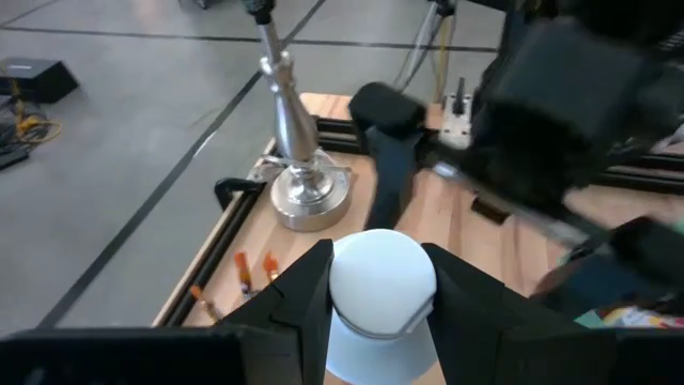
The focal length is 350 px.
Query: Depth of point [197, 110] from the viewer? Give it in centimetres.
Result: Somewhere near 238.5 cm.
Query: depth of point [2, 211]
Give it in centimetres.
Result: Roughly 188.9 cm.
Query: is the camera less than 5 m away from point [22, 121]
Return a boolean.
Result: true
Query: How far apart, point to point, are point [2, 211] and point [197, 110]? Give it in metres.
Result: Somewhere around 1.202 m.
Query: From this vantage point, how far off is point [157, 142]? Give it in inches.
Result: Roughly 85.8 in from the viewpoint.
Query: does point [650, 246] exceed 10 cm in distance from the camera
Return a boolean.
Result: true
